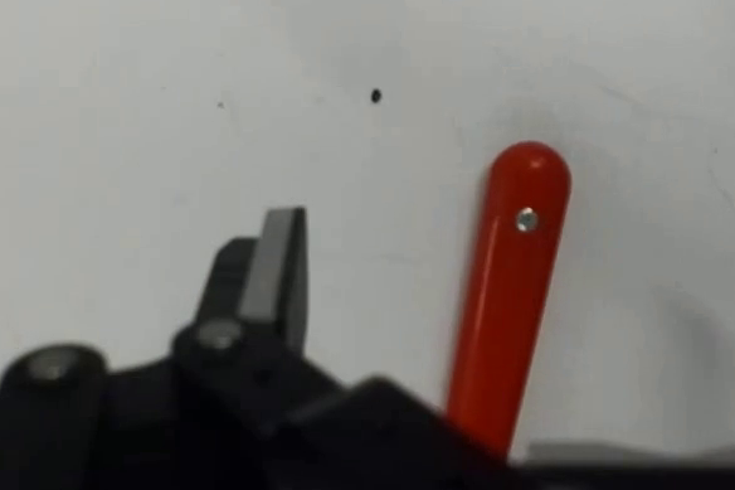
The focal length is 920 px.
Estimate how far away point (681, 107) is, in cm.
21.0
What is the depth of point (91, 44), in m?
0.214
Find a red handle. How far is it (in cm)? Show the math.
Pixel: (529, 176)
Edge pixels: (467, 289), (542, 304)
Apparent span = sqrt((542 - 467)**2 + (304 - 289)**2) = 76 px
Real span ~ 1.7 cm
Depth = focal length * real span / apparent span = 920 * 1.7 / 76 = 20.6 cm
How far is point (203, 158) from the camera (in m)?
0.212
